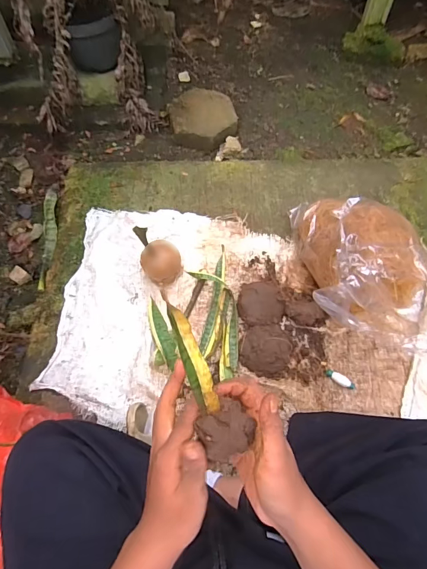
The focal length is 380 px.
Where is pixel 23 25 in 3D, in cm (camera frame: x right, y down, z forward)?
(-48.9, -66.6, 96.6)

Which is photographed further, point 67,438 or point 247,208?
point 247,208

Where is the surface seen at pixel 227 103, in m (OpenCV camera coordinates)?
(0.043, -0.559, 1.159)

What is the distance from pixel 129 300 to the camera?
0.86 meters

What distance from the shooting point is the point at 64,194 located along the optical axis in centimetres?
102.5

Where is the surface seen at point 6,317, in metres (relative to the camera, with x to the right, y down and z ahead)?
(-0.474, 0.077, 0.863)

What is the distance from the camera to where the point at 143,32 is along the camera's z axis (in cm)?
125.4

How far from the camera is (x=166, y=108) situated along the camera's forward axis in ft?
3.90

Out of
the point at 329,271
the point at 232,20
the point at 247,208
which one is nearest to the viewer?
the point at 329,271

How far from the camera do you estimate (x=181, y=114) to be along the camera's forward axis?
43.96 inches

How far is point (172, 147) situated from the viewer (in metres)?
1.15

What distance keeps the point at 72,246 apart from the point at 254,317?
1.602 ft

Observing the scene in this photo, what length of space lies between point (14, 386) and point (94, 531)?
1.423 ft

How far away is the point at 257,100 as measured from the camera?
1.25m

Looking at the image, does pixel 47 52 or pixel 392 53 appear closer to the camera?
pixel 47 52

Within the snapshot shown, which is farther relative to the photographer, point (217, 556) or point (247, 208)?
point (247, 208)

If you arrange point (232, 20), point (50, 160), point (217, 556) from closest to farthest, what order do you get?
point (217, 556) → point (50, 160) → point (232, 20)

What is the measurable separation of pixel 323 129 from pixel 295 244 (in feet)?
1.66

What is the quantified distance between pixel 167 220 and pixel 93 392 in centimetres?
45.5

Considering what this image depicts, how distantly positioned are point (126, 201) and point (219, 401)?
78.3 cm

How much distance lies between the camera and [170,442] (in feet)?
1.12

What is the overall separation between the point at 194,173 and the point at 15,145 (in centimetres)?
59.4

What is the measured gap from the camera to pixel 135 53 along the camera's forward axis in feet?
3.61
